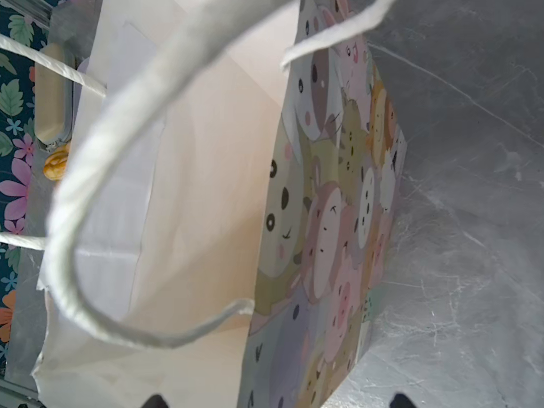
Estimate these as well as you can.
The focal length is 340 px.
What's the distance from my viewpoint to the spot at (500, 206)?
30.7 centimeters
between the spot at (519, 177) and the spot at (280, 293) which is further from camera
The spot at (519, 177)
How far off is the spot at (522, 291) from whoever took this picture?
28.9 centimeters
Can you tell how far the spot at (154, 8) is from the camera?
18.9 centimeters
